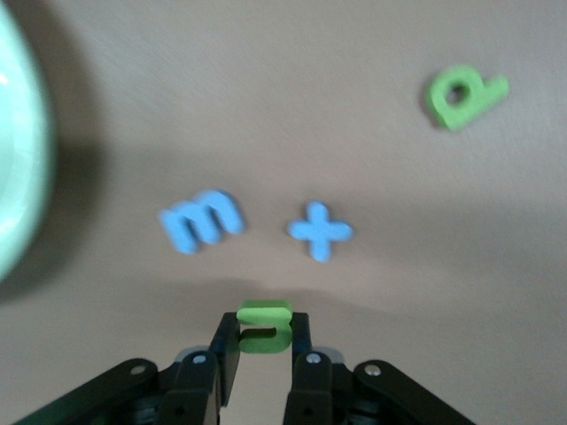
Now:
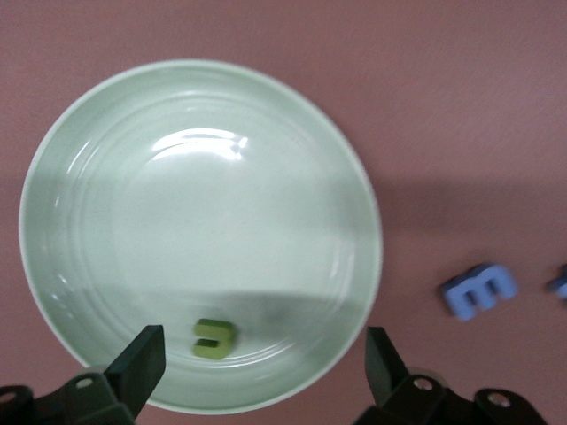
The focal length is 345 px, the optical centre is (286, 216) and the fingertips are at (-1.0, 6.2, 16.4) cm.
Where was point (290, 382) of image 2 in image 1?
out of view
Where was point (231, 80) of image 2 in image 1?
out of view
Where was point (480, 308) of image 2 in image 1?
[200, 240]
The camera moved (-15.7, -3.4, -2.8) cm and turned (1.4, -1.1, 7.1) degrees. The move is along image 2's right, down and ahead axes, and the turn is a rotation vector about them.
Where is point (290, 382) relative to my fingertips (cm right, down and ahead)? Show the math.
Match in image 1: out of view, so can't triangulate
Estimated depth ≈ 20.1 cm
Right of the camera = (x - centre x) × depth / focal length = (290 - 286) × 20.1 / 345 = 0.2 cm
Down from the camera = (y - centre y) × depth / focal length = (382 - 216) × 20.1 / 345 = 9.7 cm
From the fingertips = (right, down, depth) - fingertips = (0.2, 9.7, 20.1) - (-1.0, 6.2, 16.4) = (1.2, 3.5, 3.7) cm
Is that point where the fingertips would close? no
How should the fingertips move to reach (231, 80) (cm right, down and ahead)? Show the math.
Match in image 1: out of view, so can't triangulate
Estimated depth ≈ 17.4 cm
Right of the camera = (x - centre x) × depth / focal length = (231 - 286) × 17.4 / 345 = -2.8 cm
Down from the camera = (y - centre y) × depth / focal length = (80 - 216) × 17.4 / 345 = -6.9 cm
From the fingertips = (right, down, depth) - fingertips = (-2.8, -6.9, 17.4) - (-1.0, 6.2, 16.4) = (-1.8, -13.1, 1.0) cm
Is that point where the fingertips would close? no
